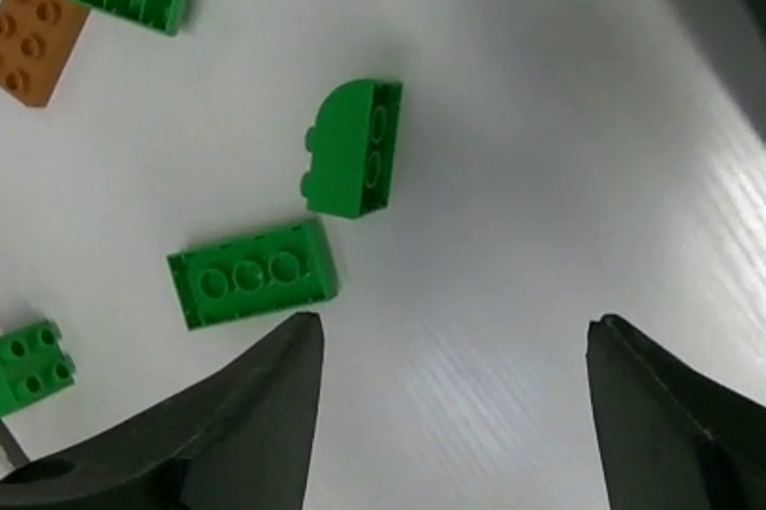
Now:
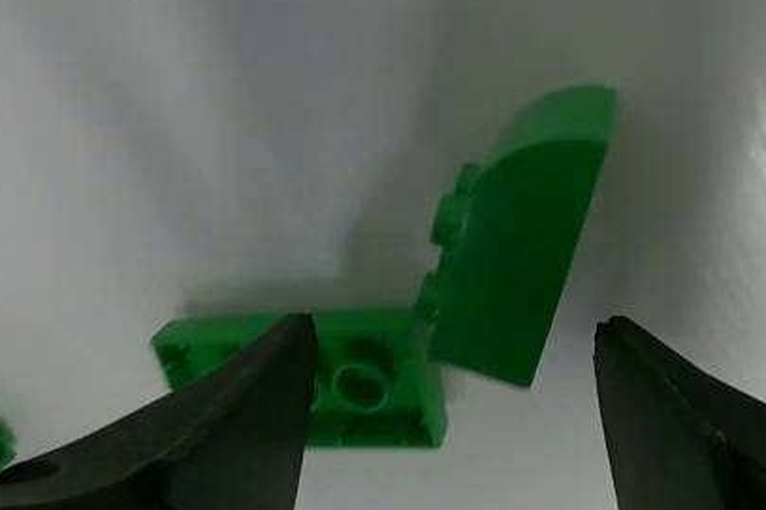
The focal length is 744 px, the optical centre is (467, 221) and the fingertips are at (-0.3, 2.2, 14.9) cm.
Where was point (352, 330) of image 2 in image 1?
[277, 230]
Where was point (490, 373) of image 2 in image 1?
[338, 214]
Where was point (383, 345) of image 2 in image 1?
[295, 240]
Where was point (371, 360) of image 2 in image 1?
[290, 249]
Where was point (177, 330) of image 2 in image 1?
[180, 250]
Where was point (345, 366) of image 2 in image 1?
[275, 255]
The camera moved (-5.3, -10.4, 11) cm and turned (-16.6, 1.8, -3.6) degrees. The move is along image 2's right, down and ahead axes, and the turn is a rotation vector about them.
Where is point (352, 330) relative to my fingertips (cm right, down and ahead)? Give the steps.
In image 1: (277, 230)
Lens distortion: small
Without the rotation = (277, 230) rotated by (16.6, -1.8, 3.6) degrees = (250, -5)
Shift in y = -5 - 330 = -335 px
Pixels from centre = -5 - 221 = -226 px
Depth = (focal length × move down - pixels from centre × move ahead) / shift = (744 × (-10.4) - (-226) × 11) / (-335) = (-7737.6 - (-2486)) / (-335) = -5251.6 / (-335) = 15.7 cm
Right of the camera = (x - centre x) × depth / focal length = (352 - 467) × 15.7 / 744 = -2.4 cm
Down from the camera = (y - centre y) × depth / focal length = (330 - 221) × 15.7 / 744 = 2.3 cm
From the fingertips = (right, down, depth) - fingertips = (-2.4, 2.3, 15.7) - (-0.3, 2.2, 14.9) = (-2.1, 0.1, 0.8) cm
Between the fingers? maybe
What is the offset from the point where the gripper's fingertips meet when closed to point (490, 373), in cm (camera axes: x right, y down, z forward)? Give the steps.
In image 1: (338, 214)
Lens distortion: small
Without the rotation = (338, 214) rotated by (16.6, -1.8, 3.6) degrees = (315, -19)
Shift in y = -19 - 373 = -392 px
Pixels from centre = -19 - 221 = -240 px
Depth = (focal length × move down - pixels from centre × move ahead) / shift = (744 × (-10.4) - (-240) × 11) / (-392) = (-7737.6 - (-2640)) / (-392) = -5097.6 / (-392) = 13.0 cm
Right of the camera = (x - centre x) × depth / focal length = (490 - 467) × 13.0 / 744 = 0.4 cm
Down from the camera = (y - centre y) × depth / focal length = (373 - 221) × 13.0 / 744 = 2.7 cm
From the fingertips = (right, down, depth) - fingertips = (0.4, 2.7, 13.0) - (-0.3, 2.2, 14.9) = (0.7, 0.5, -1.9) cm
Between the fingers? maybe
